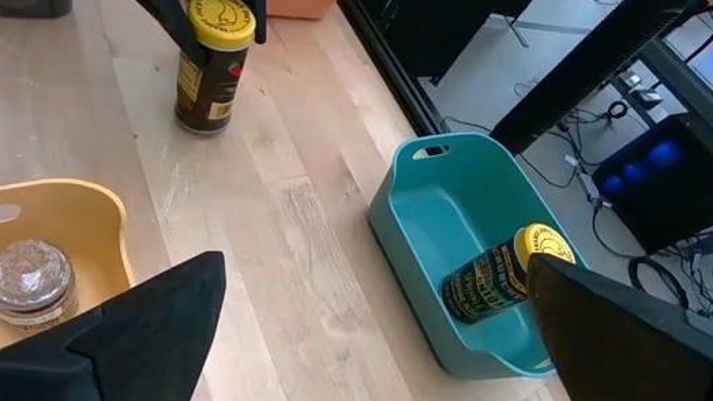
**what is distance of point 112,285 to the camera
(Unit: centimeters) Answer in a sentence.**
Measured from the camera, point 112,285 is 27.7 cm away.

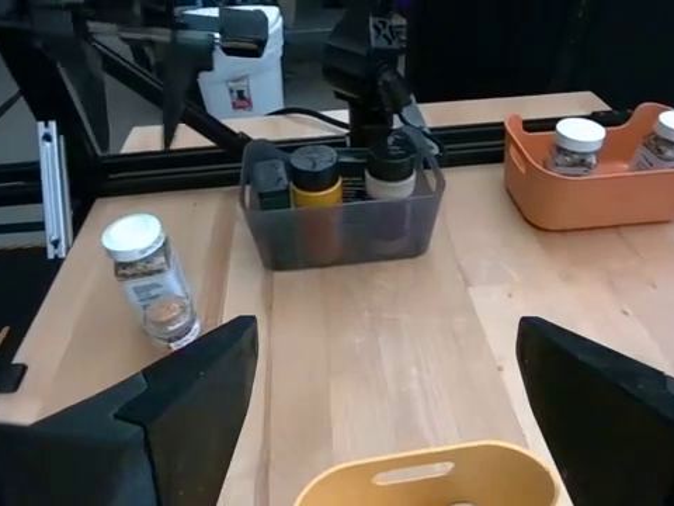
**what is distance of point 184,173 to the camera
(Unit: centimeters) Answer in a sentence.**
Measured from the camera, point 184,173 is 59.0 cm away.

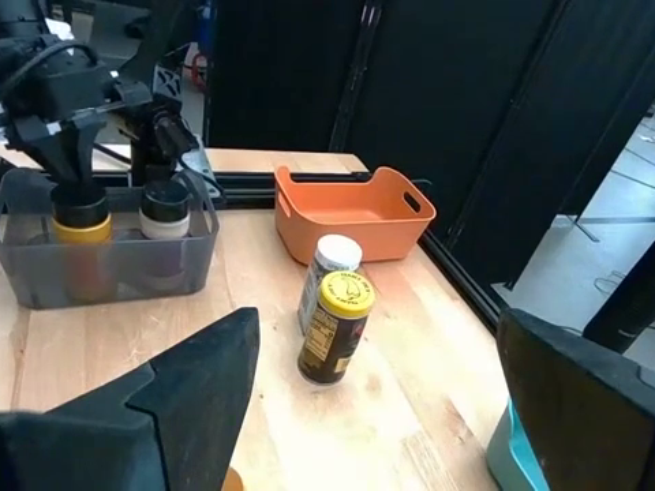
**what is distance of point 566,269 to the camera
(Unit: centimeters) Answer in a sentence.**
Measured from the camera, point 566,269 is 241.9 cm away.

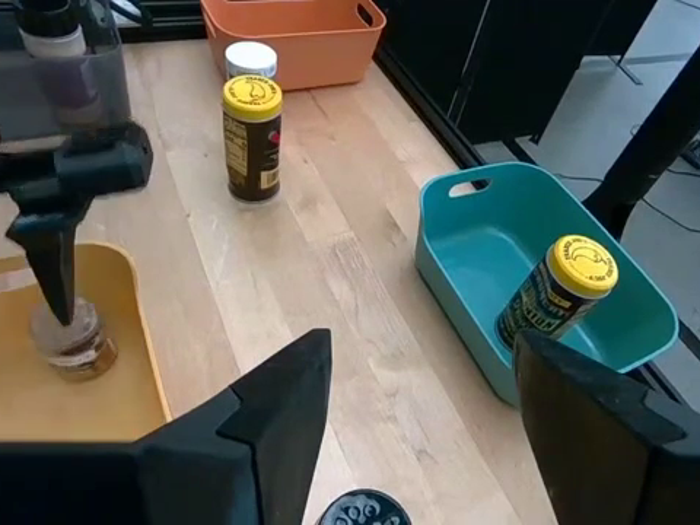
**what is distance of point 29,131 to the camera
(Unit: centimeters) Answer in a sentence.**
Measured from the camera, point 29,131 is 46.4 cm away.

